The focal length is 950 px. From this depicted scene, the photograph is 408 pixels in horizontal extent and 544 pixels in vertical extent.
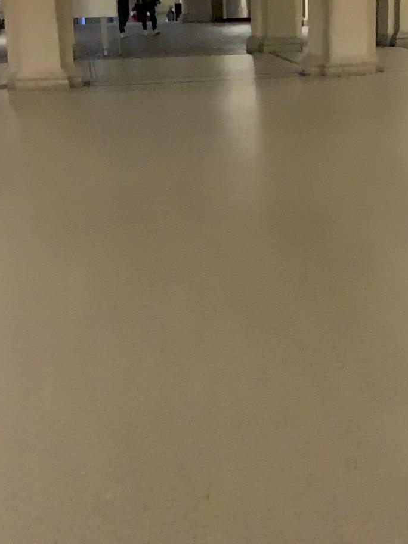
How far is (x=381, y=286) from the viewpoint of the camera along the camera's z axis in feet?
15.0

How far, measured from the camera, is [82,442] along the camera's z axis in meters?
3.17

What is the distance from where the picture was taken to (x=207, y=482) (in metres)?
2.90

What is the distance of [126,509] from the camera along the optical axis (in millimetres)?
2783

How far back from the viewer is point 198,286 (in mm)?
4715

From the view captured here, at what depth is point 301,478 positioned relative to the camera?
2902mm

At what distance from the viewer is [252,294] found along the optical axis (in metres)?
4.56

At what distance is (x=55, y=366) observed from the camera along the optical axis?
149 inches
